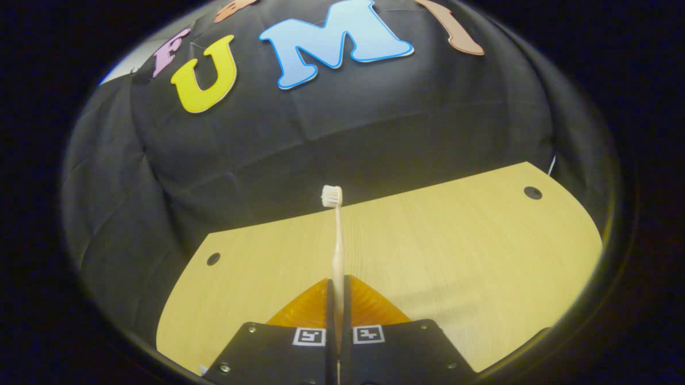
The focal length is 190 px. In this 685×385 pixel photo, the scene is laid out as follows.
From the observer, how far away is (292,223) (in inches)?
18.58

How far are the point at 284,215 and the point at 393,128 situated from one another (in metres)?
0.414

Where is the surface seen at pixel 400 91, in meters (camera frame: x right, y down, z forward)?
(0.134, -0.266, 0.354)

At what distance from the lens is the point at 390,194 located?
475 millimetres

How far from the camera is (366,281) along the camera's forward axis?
25.7cm

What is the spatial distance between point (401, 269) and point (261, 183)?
0.445 m

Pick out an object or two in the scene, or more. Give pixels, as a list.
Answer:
- toothbrush (336,251)

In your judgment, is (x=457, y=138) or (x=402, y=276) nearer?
(x=402, y=276)

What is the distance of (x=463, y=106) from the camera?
0.346 m

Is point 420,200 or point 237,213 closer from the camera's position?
point 420,200

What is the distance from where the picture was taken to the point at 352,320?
7.9cm

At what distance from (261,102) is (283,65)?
0.127 meters

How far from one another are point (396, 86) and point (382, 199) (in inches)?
12.61

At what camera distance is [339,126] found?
0.410m

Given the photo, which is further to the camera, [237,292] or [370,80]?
[370,80]

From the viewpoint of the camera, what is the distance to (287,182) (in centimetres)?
49.2

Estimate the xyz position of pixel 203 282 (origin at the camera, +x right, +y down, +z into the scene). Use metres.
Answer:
(-0.352, 0.254, 0.311)

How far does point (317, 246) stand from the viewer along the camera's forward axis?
0.362 metres
